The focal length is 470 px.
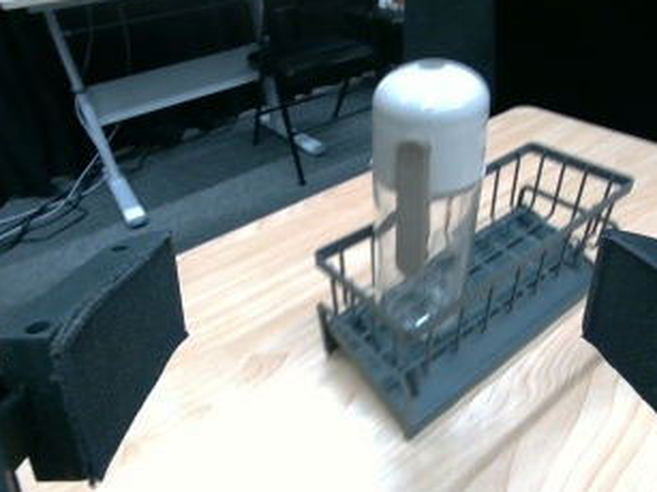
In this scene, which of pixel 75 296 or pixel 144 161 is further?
pixel 144 161

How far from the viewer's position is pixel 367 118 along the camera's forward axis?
2215 millimetres

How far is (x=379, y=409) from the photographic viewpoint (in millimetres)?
319

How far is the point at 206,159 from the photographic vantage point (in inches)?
80.65

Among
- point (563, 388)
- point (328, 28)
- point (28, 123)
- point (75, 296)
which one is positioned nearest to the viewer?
point (75, 296)

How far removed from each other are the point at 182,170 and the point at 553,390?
74.72 inches

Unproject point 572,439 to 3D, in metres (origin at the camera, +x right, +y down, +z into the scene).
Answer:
(0.156, 0.124, 0.288)

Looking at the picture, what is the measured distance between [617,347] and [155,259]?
90 millimetres

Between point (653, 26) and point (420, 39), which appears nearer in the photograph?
point (653, 26)

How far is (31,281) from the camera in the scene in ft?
4.873

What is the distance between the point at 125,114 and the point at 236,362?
175.4 cm

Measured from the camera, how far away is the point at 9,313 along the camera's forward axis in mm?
1374

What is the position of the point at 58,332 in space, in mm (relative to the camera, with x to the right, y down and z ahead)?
(-36, 12, 64)

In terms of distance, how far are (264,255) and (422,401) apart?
0.748 ft

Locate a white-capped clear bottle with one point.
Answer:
(424, 193)

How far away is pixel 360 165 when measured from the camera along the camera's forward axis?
6.114 ft

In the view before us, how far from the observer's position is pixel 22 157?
181.8cm

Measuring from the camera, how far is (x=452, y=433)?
0.987 ft
